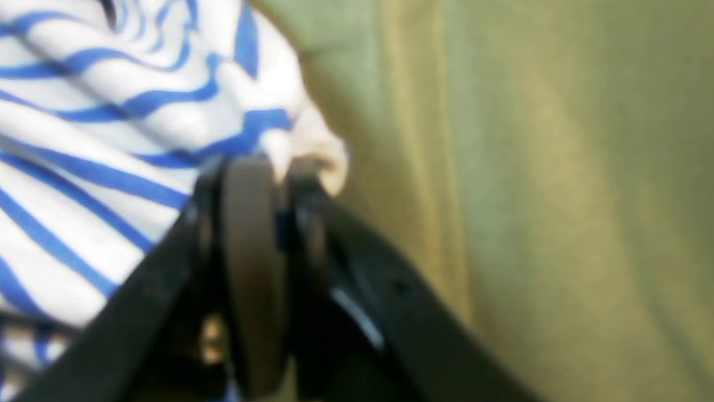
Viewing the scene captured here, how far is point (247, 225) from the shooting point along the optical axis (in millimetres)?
98

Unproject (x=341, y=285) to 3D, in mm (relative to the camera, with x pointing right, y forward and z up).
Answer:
(-3, 89, -13)

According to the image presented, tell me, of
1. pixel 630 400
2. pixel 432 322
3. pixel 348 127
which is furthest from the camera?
pixel 348 127

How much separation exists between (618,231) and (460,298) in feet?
0.141

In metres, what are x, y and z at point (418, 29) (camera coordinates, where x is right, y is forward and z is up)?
(0.018, 0.187, 0.053)

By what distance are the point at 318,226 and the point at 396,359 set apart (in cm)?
3.3

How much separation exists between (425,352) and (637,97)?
12.5 cm

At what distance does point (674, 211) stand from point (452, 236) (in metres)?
0.054

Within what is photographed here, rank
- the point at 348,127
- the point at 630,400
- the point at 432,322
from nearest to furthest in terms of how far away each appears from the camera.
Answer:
the point at 432,322, the point at 630,400, the point at 348,127

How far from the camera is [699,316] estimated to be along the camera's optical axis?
14.8 centimetres

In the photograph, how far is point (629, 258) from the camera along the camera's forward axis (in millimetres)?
155

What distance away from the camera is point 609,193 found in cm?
16.1

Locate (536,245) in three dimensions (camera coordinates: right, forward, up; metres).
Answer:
(0.047, 0.160, -0.012)

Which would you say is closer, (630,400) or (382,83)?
(630,400)

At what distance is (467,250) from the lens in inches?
6.43

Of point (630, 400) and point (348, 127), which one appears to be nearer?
point (630, 400)

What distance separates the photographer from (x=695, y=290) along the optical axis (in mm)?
150

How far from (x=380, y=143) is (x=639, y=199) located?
0.070 metres

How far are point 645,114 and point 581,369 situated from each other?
70 mm

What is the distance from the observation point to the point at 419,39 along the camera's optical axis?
18.6 cm

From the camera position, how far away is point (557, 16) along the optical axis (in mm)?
180

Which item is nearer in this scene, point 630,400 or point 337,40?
point 630,400

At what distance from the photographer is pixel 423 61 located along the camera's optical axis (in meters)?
0.183
